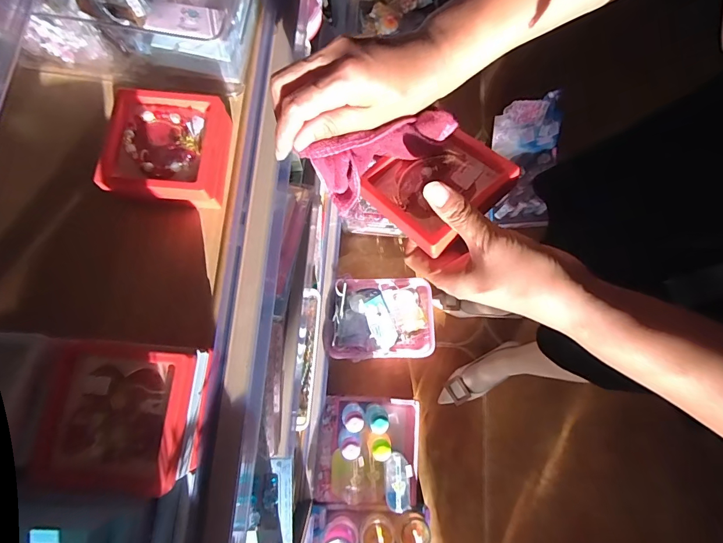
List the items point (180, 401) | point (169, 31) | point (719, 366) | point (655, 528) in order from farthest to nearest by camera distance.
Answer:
point (655, 528) → point (169, 31) → point (180, 401) → point (719, 366)

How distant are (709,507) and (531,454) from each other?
15.97 inches

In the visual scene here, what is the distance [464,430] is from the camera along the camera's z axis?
103.1cm

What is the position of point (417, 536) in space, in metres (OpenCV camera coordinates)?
(0.125, 0.592, 0.867)

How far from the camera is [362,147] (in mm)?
298

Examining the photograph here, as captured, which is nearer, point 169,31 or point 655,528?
point 169,31

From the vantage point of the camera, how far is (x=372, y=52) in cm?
25.7

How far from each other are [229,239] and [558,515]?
1.06m

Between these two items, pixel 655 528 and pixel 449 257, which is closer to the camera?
pixel 449 257

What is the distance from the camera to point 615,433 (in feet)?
3.25

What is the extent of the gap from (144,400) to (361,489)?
0.80 meters

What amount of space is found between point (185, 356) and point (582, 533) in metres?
1.10

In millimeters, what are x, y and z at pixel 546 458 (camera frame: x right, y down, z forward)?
(478, 481, 1003)

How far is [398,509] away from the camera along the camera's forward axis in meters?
0.85

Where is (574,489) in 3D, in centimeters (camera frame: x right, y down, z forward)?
(53.4, 54.6, 97.2)

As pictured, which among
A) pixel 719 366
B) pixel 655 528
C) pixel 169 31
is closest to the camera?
pixel 719 366

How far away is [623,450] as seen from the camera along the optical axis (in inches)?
38.68

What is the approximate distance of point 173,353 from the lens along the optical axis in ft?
0.88

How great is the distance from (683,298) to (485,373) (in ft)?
2.04

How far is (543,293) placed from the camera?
0.24 metres

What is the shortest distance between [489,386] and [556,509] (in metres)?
0.34

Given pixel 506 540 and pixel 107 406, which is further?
pixel 506 540

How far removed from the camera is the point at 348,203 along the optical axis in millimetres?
330
